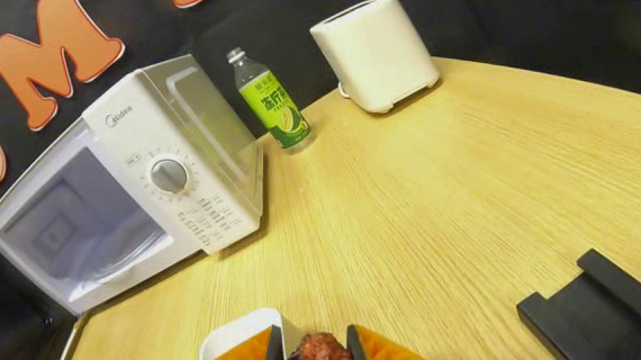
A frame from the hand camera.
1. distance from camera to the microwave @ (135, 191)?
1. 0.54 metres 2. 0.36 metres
2
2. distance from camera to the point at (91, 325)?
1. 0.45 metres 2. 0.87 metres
1
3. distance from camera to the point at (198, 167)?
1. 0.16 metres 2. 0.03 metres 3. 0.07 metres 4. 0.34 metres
4
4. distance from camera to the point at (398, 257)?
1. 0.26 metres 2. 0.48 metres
1
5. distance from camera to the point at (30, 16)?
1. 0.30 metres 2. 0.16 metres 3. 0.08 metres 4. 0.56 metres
4
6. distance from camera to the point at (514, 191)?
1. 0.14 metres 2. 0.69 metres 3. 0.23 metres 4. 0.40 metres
3
